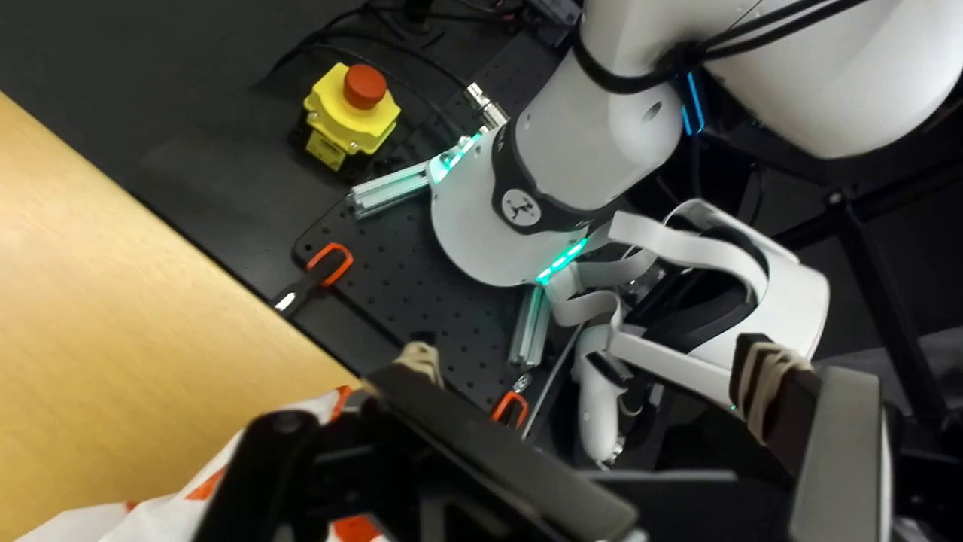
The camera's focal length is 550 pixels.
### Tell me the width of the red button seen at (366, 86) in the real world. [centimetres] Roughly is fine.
Around 4 centimetres.

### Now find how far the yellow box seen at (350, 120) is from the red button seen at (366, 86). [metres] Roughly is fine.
Around 0.03 metres.

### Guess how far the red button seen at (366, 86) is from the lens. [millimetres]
Around 500 millimetres.

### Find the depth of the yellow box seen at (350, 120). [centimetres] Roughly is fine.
Around 51 centimetres.

